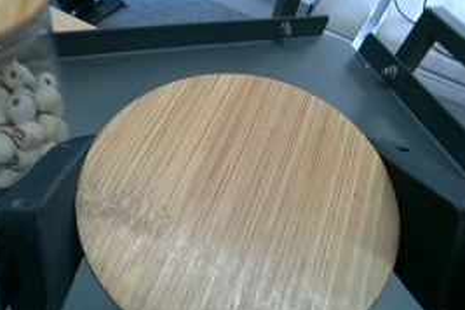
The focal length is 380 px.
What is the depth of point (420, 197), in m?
0.068
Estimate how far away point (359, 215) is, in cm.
6.6
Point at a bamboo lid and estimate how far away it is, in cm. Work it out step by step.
Location: (237, 209)
Opposite edges: (77, 210), (397, 210)
Apparent size = 397 - 77 = 320 px
True size ≈ 5.7 cm
Depth = focal length * true size / apparent size = 380 * 5.7 / 320 = 6.8 cm
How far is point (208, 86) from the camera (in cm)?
8.4
